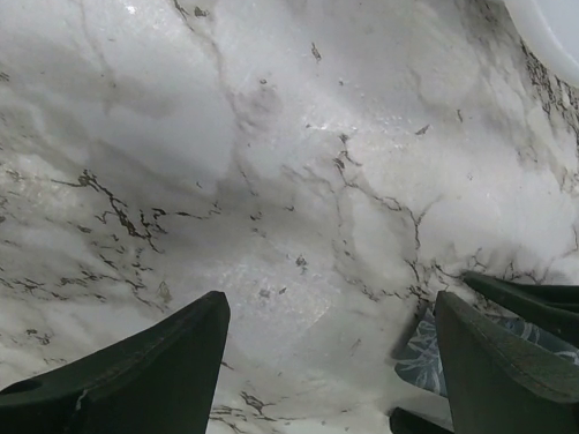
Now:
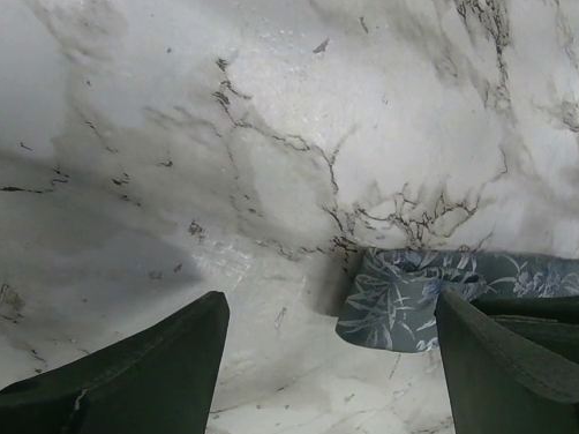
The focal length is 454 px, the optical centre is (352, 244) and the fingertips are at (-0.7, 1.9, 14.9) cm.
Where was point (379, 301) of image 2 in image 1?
[431, 344]
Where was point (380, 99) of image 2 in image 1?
[465, 175]
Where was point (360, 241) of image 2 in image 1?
[432, 293]
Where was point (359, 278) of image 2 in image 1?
[420, 324]
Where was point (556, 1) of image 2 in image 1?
out of view
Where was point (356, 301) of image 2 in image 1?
[414, 343]
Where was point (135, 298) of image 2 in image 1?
[247, 309]
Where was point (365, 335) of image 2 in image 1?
[416, 374]
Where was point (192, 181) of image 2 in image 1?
[305, 224]
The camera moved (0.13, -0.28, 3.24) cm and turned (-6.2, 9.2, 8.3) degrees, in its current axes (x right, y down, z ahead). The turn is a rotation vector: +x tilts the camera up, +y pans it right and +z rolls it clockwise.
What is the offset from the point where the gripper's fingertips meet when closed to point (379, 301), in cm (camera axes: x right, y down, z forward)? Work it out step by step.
Match in image 1: (431, 344)
Lens distortion: small
Corrected for the turn = (431, 344) rotated by (6.2, -9.2, -8.3) degrees = (366, 286)
Shift in y = 286 - 301 = -15 px
Pixels from centre = 286 - 244 = 42 px
Depth = (focal length · move down - pixels from centre · move ahead) / shift = (454 · (-0.28) - 42 · 3.24) / (-15) = (-127.12 - 136.08) / (-15) = -263.2 / (-15) = 17.5 cm
Right of the camera = (x - centre x) · depth / focal length = (379 - 352) · 17.5 / 454 = 1.0 cm
Down from the camera = (y - centre y) · depth / focal length = (301 - 244) · 17.5 / 454 = 2.2 cm
Offset = (right, down, depth) - fingertips = (1.0, 2.2, 17.5) - (-0.7, 1.9, 14.9) = (1.7, 0.3, 2.6) cm
Would closing now pinch that exact spot? no
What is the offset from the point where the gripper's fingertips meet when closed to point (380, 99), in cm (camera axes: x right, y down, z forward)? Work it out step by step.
Match in image 1: (465, 175)
Lens distortion: small
Corrected for the turn = (465, 175) rotated by (6.2, -9.2, -8.3) degrees = (377, 116)
Shift in y = 116 - 99 = 17 px
Pixels from centre = 116 - 244 = -128 px
Depth = (focal length · move down - pixels from centre · move ahead) / shift = (454 · (-0.28) - (-128) · 3.24) / 17 = (-127.12 - (-414.72)) / 17 = 287.6 / 17 = 16.9 cm
Right of the camera = (x - centre x) · depth / focal length = (380 - 352) · 16.9 / 454 = 1.0 cm
Down from the camera = (y - centre y) · depth / focal length = (99 - 244) · 16.9 / 454 = -5.4 cm
Offset = (right, down, depth) - fingertips = (1.0, -5.4, 16.9) - (-0.7, 1.9, 14.9) = (1.7, -7.3, 2.0) cm
Would closing now pinch that exact spot? no
